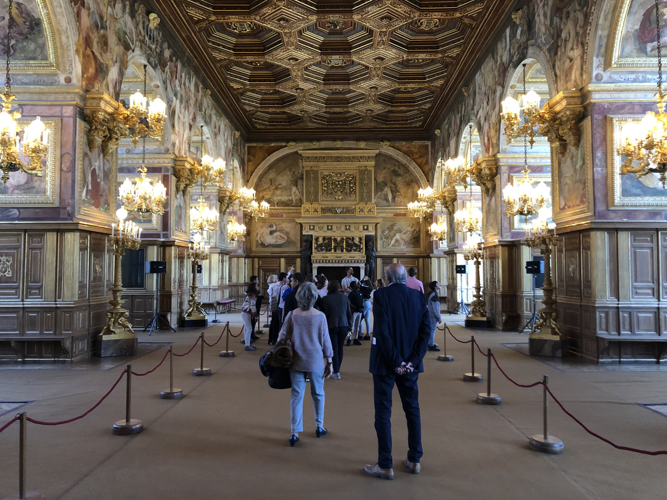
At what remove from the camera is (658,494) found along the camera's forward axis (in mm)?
3734

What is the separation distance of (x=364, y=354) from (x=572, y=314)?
14.5 feet

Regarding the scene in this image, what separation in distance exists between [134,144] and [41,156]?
7.45 m

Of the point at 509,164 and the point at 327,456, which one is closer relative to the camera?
the point at 327,456

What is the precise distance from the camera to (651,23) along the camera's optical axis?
29.0 feet

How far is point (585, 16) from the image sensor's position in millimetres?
9188

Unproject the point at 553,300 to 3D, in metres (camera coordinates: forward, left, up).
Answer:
(9.93, -4.60, -1.06)

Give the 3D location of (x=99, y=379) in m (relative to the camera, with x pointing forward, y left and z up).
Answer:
(7.71, 3.81, -2.11)

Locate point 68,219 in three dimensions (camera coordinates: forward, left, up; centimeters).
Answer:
(911, 508, 59)

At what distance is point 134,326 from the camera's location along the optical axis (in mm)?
14625

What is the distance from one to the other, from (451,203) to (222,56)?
36.0 ft

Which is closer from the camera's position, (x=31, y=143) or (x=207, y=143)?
(x=31, y=143)

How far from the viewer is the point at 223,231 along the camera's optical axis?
875 inches

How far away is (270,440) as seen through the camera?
4980mm

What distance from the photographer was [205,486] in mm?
3871

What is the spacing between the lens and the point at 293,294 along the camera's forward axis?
8.59 m

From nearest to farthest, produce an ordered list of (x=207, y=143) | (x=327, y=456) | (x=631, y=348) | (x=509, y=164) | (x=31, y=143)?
(x=327, y=456), (x=31, y=143), (x=631, y=348), (x=509, y=164), (x=207, y=143)

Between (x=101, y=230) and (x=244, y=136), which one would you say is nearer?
(x=101, y=230)

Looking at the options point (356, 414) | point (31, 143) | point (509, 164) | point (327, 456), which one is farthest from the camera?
point (509, 164)

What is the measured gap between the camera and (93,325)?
9875 millimetres

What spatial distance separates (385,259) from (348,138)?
740cm

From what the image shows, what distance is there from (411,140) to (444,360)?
19.7 meters

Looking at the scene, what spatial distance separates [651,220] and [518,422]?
570 centimetres
